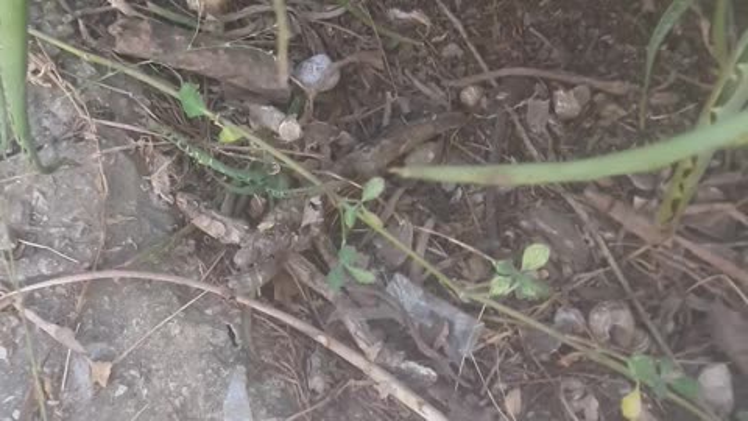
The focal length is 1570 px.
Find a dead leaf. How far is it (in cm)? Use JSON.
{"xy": [55, 331], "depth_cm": 94.8}
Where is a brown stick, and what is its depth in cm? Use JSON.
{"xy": [546, 75], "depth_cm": 103.9}
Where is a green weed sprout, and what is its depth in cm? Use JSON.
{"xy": [348, 250], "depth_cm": 95.6}
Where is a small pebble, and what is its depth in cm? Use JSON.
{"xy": [317, 74], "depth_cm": 102.3}
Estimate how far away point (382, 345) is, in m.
0.966
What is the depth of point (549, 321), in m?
0.991
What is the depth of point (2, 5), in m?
0.830
